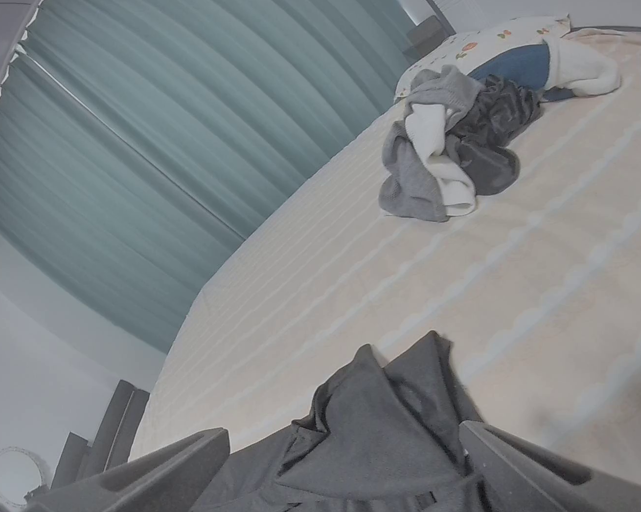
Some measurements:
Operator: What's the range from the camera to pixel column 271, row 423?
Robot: About 28.0 cm from the camera.
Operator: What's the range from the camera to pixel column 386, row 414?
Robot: About 18.0 cm from the camera.
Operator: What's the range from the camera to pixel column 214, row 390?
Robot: About 47.5 cm from the camera.
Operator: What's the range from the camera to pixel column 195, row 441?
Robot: About 6.6 cm from the camera.
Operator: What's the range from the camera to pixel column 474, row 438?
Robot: About 6.5 cm from the camera.
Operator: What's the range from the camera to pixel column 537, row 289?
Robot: About 16.7 cm from the camera.
